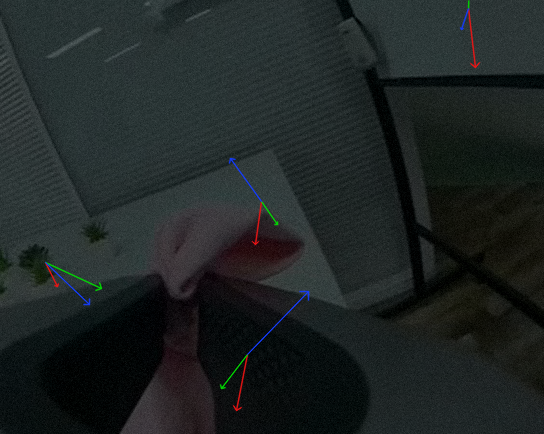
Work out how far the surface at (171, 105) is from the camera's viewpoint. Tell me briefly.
About 799 millimetres from the camera.
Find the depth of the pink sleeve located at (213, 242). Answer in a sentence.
It's 111 millimetres away.
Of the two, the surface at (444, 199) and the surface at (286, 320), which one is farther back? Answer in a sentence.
The more distant is the surface at (444, 199).
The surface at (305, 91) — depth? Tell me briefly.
Close to 842 millimetres.
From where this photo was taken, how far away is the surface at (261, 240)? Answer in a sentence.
I'd say 124 millimetres.
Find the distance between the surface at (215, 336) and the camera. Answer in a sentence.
It's about 109 millimetres away.
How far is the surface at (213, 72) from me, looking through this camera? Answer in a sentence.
The depth is 774 millimetres.
